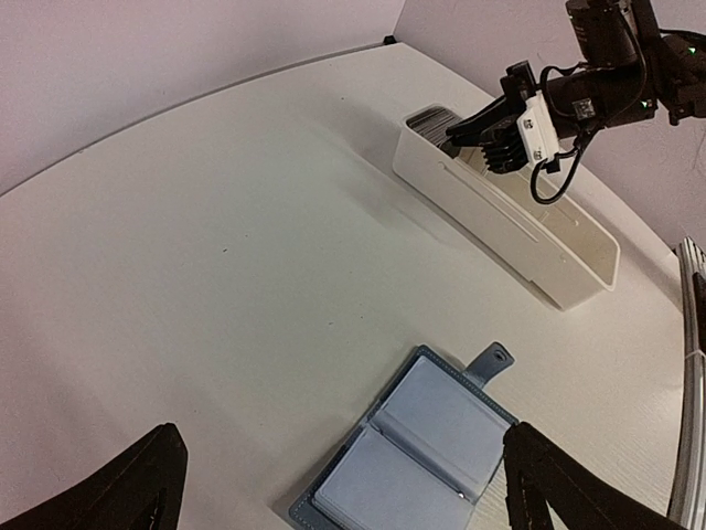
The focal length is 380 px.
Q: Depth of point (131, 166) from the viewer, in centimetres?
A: 31.2 centimetres.
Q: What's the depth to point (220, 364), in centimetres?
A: 23.4 centimetres.
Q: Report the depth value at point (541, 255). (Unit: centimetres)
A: 32.8 centimetres.
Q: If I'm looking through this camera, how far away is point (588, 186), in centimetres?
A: 54.0 centimetres.
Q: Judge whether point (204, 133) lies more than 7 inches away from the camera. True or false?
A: True.
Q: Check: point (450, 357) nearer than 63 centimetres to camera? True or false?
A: True.
